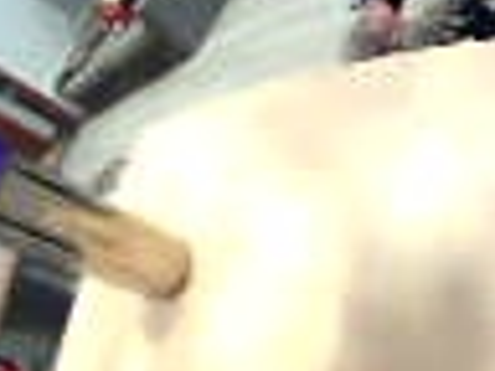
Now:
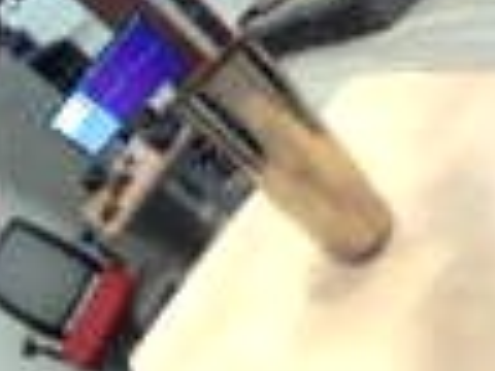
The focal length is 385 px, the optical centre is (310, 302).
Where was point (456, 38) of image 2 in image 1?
[254, 47]
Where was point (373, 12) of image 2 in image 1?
[177, 43]
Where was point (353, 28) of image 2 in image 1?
[162, 63]
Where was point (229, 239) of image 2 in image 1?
[83, 311]
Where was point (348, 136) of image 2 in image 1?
[151, 187]
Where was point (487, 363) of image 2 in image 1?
[284, 341]
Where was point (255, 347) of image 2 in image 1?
out of view
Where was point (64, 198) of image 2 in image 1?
out of view
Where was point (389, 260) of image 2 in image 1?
[200, 285]
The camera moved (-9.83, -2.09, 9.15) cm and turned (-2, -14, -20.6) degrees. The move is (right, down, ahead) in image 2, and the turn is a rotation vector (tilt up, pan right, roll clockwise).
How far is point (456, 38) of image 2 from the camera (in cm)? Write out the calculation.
Match in image 1: (254, 47)
Lens distortion: too large to triangulate
Depth by eye ~ 181.7 cm
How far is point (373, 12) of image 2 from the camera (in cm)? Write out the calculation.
Match in image 1: (177, 43)
Lens distortion: too large to triangulate
Depth by eye ~ 224.9 cm
